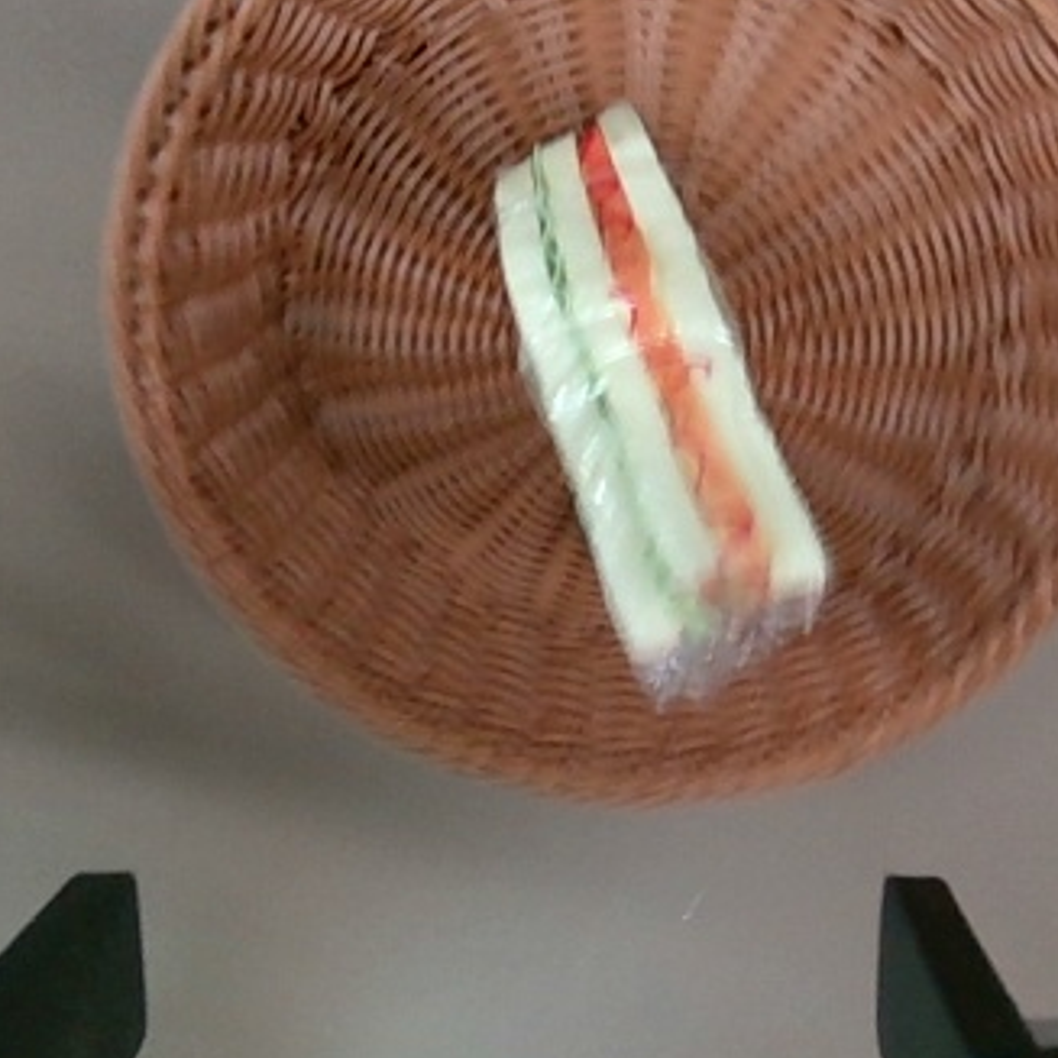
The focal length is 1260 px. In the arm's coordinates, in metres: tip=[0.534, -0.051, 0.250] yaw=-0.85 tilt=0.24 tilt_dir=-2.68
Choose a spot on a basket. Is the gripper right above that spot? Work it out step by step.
Basket: pixel (888, 88)
Where the gripper would land: (597, 468)
Error right in the picture ≈ 0.076 m
Error up in the picture ≈ 0.079 m
Picture right, in the arm's axes = (cos(yaw), sin(yaw)) = (cos(-0.85), sin(-0.85)) = (0.660, -0.751)
Picture up, in the arm's axes = (-sin(yaw), cos(yaw)) = (0.751, 0.660)
Move = error right × picture right + error up × picture up = 0.076 × (0.660, -0.751) + 0.079 × (0.751, 0.660) = (0.109, -0.005) m
New position = tip + move = (0.534, -0.051) + (0.109, -0.005) = (0.643, -0.056) m
Length of the move = √(0.109² + (-0.005)²) = 0.109 m
Lined up (within 0.02 m)? 0.109 ≥ 0.02, so no
